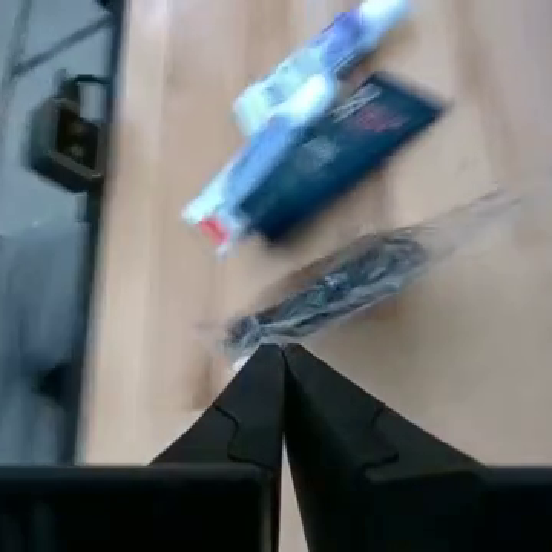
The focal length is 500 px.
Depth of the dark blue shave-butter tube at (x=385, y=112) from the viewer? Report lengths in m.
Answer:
0.232 m or so.
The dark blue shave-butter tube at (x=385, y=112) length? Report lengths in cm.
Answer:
It's about 9.8 cm long.
